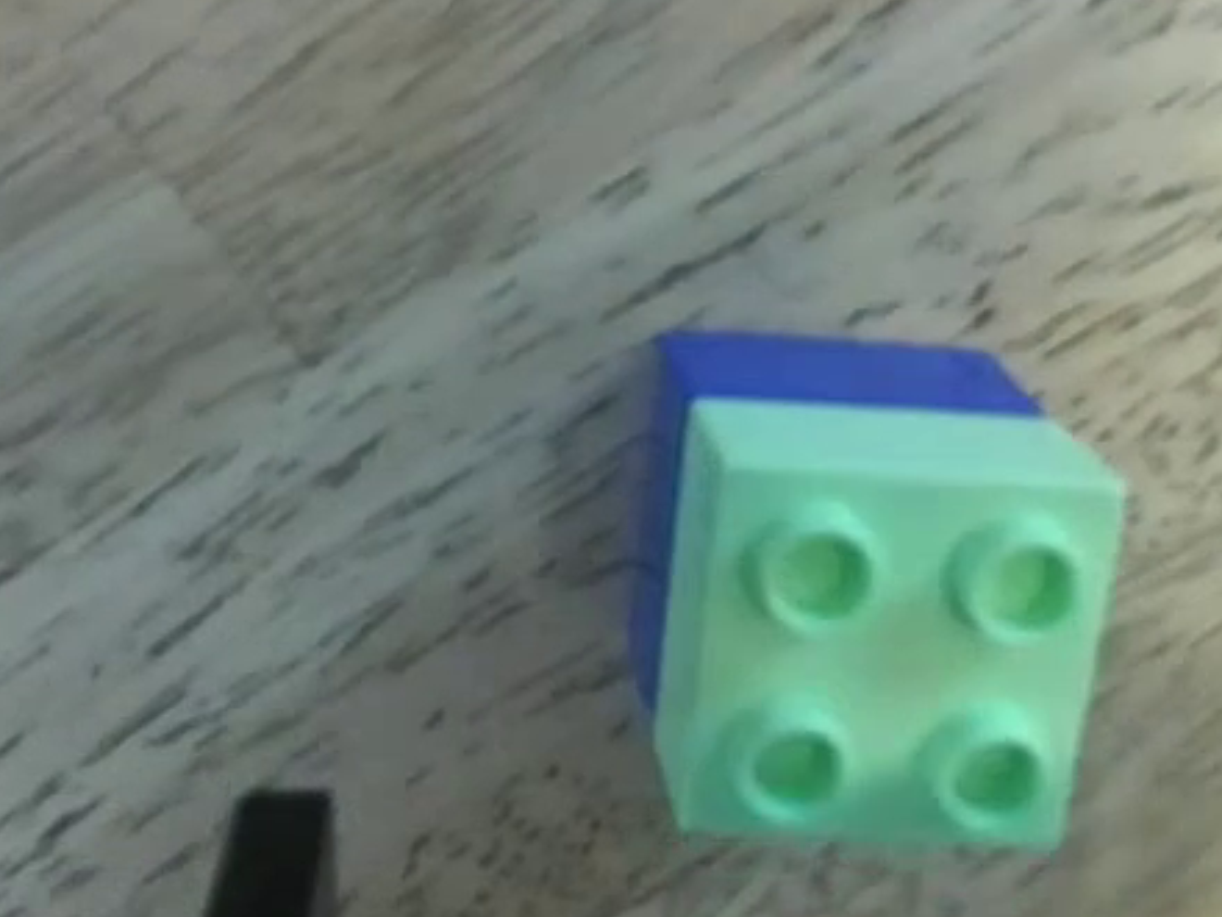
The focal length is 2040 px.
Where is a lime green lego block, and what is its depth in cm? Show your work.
Position in the image: (895, 537)
Opposite edges: (873, 843), (903, 411)
Span in pixels = √((903 - 873)² + (843 - 411)²) = 433 px
Physical span ≈ 3.4 cm
Distance = focal length · physical span / span in pixels = 2040 · 3.4 / 433 = 16.0 cm
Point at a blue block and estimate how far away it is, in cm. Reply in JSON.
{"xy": [709, 365], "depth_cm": 17.4}
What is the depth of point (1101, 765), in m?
0.21
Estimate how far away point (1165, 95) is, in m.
0.18
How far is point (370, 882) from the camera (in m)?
0.21
